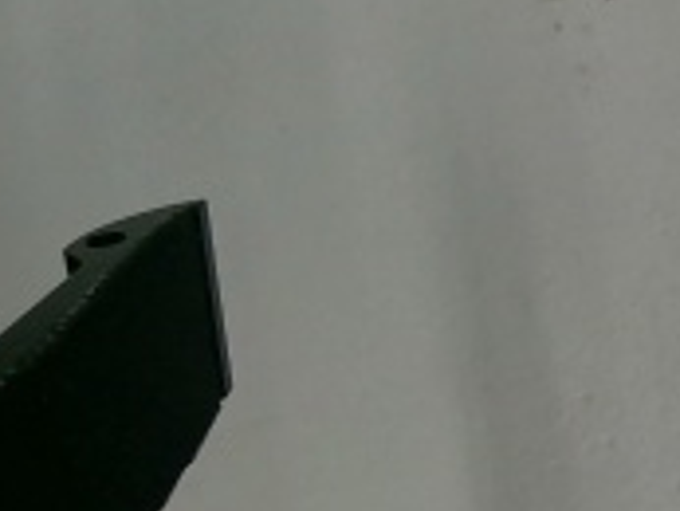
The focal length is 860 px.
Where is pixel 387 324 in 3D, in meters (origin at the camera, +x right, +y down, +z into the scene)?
(0.013, 0.018, 0.228)

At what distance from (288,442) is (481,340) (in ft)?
0.183

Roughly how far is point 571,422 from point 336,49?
117 mm

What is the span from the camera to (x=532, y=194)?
0.221 metres

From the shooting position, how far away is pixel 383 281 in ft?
0.748

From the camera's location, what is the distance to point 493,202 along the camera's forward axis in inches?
8.78

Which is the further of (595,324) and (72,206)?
(72,206)

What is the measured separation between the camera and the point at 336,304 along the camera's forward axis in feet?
0.756

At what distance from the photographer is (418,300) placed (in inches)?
8.93

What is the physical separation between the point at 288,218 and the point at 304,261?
0.040ft

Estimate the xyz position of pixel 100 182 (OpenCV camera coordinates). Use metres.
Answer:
(-0.060, -0.020, 0.240)

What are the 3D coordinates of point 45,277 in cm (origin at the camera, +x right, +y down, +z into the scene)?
(-7.3, 0.5, 24.2)

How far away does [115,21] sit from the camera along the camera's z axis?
0.239 meters

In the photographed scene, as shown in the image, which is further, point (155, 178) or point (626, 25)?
point (155, 178)

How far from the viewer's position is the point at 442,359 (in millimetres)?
226

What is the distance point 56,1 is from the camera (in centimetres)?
24.1

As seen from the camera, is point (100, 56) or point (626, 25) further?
point (100, 56)

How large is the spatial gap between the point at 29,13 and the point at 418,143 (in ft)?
0.354

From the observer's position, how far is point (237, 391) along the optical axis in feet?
0.770

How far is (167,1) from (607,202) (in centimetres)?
12.9

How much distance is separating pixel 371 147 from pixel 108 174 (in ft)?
0.225
